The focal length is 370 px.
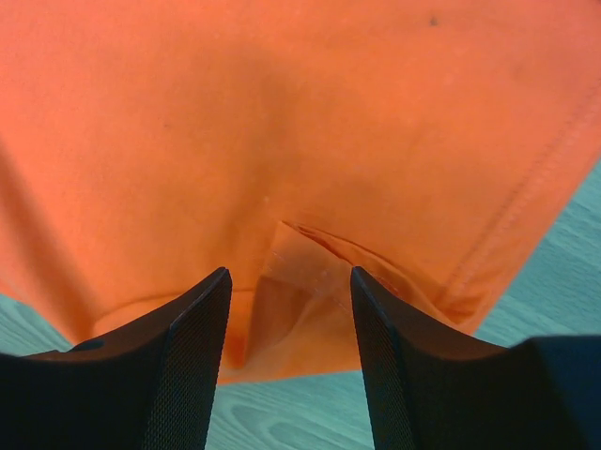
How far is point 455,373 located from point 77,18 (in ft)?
0.630

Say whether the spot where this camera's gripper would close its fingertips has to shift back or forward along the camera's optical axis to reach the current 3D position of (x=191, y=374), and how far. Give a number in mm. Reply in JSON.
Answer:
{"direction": "back", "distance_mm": 52}

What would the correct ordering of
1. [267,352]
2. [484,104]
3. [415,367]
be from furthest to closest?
1. [267,352]
2. [484,104]
3. [415,367]

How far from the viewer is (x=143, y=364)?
0.070 metres

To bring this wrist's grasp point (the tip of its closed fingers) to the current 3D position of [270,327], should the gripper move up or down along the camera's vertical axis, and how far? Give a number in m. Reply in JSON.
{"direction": "down", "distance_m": 0.028}

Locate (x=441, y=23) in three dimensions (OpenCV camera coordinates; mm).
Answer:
(57, -83, 149)

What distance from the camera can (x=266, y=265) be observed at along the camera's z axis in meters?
0.175

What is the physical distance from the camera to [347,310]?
0.576 feet

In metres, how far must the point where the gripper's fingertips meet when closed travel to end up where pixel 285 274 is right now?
0.024

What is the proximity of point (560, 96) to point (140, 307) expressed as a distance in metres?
0.215

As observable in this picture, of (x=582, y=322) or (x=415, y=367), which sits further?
(x=582, y=322)

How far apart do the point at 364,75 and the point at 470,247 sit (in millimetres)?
91

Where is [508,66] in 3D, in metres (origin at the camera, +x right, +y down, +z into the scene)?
(0.085, -0.067, 0.152)

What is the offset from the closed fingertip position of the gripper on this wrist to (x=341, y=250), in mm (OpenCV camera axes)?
(23, -9, 23)

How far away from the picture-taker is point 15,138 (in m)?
0.170

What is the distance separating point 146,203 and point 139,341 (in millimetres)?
110

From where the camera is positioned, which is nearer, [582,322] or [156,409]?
[156,409]

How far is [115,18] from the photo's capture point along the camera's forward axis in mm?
155

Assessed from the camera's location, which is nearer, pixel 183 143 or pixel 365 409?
pixel 183 143

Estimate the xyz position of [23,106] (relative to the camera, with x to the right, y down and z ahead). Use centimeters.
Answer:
(-12.7, -5.5, 16.7)

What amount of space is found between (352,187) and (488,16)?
88mm

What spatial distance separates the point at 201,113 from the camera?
0.162 metres

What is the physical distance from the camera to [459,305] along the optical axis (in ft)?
0.581

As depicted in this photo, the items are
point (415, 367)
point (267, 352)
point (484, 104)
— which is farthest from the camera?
point (267, 352)

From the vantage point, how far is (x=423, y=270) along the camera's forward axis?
0.174 metres

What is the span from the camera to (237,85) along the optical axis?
6.24 inches

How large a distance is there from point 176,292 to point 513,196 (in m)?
0.165
